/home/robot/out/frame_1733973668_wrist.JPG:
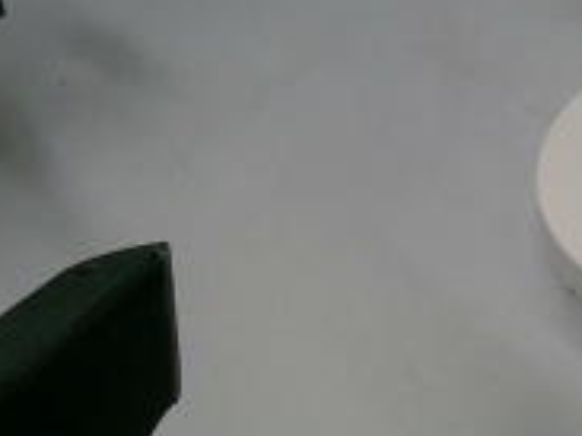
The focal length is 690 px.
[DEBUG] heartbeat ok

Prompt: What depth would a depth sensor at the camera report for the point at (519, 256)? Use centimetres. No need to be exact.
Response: 23 cm

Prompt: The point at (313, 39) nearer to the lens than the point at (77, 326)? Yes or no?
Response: no

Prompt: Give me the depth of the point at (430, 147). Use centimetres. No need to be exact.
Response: 27 cm

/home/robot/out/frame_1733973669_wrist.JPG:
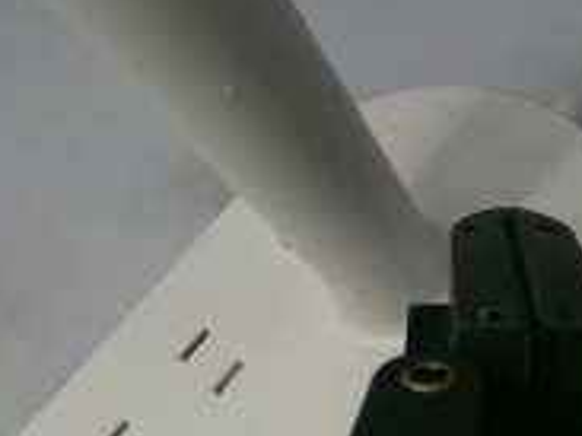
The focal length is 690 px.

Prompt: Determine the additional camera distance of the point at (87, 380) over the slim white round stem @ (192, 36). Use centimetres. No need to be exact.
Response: 9 cm

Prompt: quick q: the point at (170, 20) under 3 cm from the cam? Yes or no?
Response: no

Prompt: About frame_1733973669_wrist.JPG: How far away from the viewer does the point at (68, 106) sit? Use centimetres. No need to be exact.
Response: 28 cm

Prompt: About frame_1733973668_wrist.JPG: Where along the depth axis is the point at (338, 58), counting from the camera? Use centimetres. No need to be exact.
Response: 33 cm

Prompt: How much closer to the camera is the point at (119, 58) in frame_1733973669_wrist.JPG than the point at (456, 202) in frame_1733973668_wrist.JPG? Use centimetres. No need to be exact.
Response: 17 cm

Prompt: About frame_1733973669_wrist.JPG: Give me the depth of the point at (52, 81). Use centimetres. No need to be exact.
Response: 29 cm

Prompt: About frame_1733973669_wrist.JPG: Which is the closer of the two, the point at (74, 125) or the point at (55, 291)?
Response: the point at (55, 291)

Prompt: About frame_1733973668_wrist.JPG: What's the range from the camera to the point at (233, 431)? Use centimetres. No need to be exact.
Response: 24 cm

